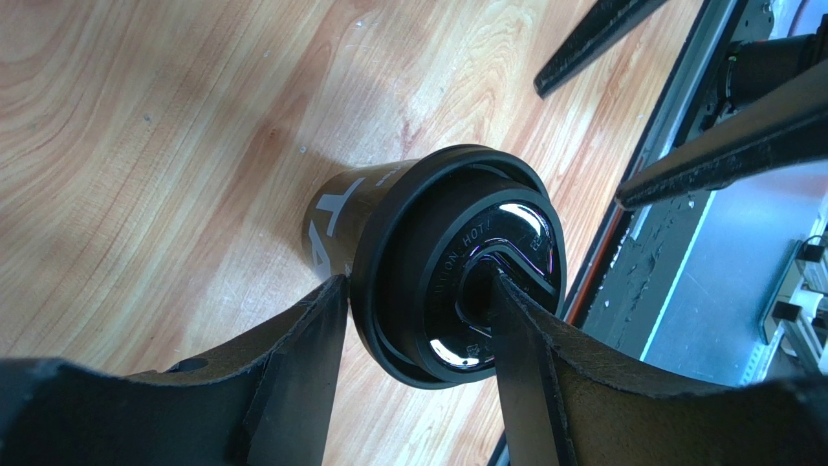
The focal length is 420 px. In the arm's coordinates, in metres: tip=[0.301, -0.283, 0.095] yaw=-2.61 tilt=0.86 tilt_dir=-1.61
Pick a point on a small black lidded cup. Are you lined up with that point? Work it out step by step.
Small black lidded cup: pixel (457, 262)
Where the gripper would land, going straight down: (417, 290)
Gap right in the image: about 0.001 m
Gap up in the image: about 0.015 m
Image right, in the arm's axes = (cos(yaw), sin(yaw)) = (cos(-2.61), sin(-2.61)) = (-0.862, -0.507)
Image up, in the arm's axes = (-sin(yaw), cos(yaw)) = (0.507, -0.862)
Move = gap right * image right + gap up * image up = 0.001 * (-0.862, -0.507) + 0.015 * (0.507, -0.862) = (0.007, -0.013) m
Target = tip + move = (0.301, -0.283) + (0.007, -0.013) = (0.308, -0.296) m
Length of the move = sqrt(0.007^2 + (-0.013)^2) = 0.015 m
Lined up (within 0.02 m)? 0.015 < 0.02, so yes
